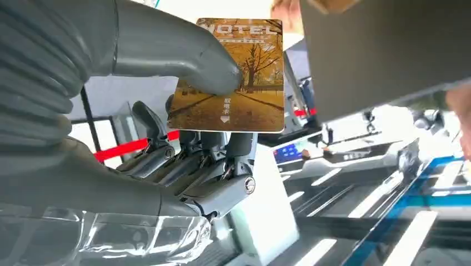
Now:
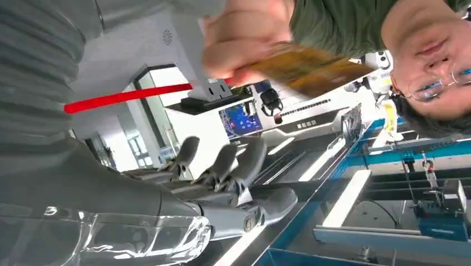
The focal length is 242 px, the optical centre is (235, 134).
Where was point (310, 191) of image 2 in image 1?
[363, 229]
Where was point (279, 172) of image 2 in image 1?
[325, 204]
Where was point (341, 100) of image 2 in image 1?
[395, 133]
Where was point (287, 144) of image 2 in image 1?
[333, 175]
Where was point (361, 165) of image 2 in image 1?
[422, 206]
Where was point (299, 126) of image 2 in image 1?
[346, 157]
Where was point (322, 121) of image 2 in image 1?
[373, 154]
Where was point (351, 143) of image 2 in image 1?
[409, 180]
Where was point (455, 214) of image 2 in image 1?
out of view
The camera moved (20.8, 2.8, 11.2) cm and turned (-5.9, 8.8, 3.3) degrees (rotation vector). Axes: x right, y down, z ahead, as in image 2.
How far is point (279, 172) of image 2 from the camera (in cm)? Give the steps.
Match in image 1: (325, 204)
Lens distortion: small
Without the rotation = (325, 204) rotated by (5.9, -8.8, -3.3) degrees = (286, 171)
Shift in x = 286 − 279 = 7 px, too small to triangulate
Depth by eye ≈ 565.0 cm
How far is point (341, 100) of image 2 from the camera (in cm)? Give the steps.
Match in image 1: (395, 133)
Lens distortion: small
Without the rotation = (395, 133) rotated by (5.9, -8.8, -3.3) degrees = (346, 102)
Shift in x = 346 − 341 = 5 px, too small to triangulate
Depth by eye ≈ 617.5 cm
